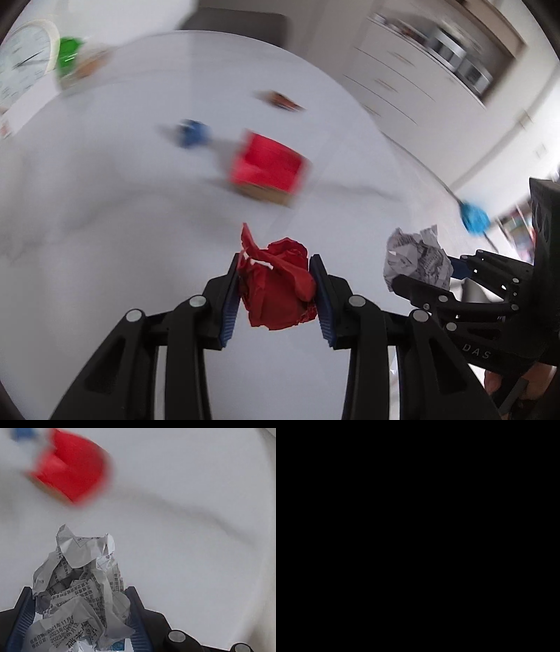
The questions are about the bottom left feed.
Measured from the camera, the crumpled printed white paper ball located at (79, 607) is 9.7 cm away.
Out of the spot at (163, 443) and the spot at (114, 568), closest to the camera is the spot at (114, 568).
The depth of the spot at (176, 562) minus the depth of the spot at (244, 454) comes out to -8.3 cm.
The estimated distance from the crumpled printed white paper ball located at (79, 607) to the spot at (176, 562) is 16.4 cm.
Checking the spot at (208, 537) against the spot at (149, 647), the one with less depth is the spot at (149, 647).
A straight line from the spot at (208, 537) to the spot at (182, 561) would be 4.5 cm long.
